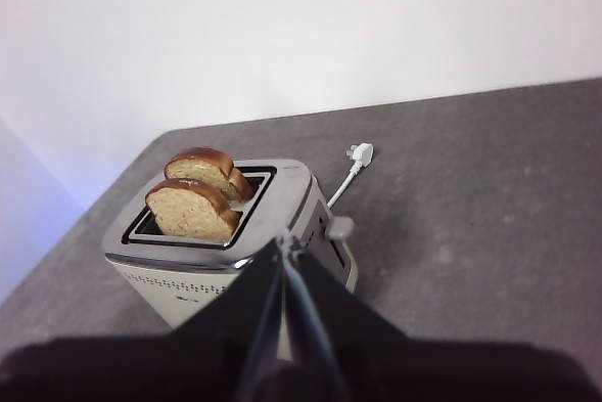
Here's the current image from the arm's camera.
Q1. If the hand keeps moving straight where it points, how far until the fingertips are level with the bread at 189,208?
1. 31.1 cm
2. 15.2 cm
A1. 1

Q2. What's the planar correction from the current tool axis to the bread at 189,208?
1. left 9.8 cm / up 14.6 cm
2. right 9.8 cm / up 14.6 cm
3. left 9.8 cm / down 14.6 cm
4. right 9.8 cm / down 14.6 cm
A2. 3

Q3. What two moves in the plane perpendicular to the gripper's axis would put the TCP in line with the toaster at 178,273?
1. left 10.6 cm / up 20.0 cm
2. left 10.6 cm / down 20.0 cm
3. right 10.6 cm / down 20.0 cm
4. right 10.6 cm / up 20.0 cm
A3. 2

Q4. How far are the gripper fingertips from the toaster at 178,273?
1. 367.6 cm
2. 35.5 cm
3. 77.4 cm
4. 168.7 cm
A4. 2

